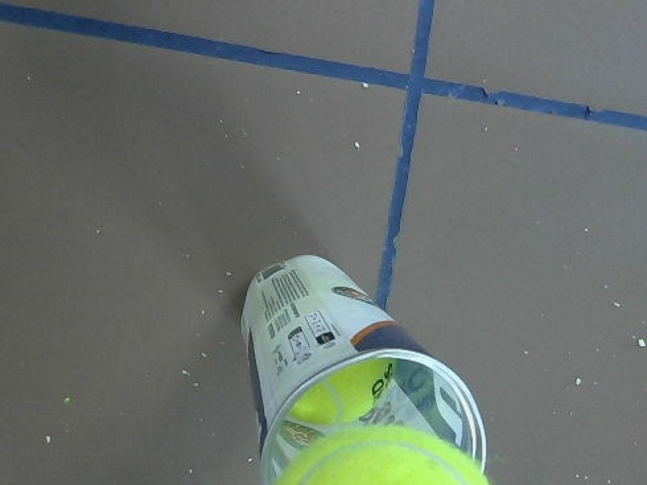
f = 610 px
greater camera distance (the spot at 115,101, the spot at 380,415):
The spot at 115,101
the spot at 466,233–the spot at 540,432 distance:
16.4 cm
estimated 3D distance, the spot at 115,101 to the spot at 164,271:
10.6 cm
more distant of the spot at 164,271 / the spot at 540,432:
The spot at 540,432
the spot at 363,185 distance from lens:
39.9 cm
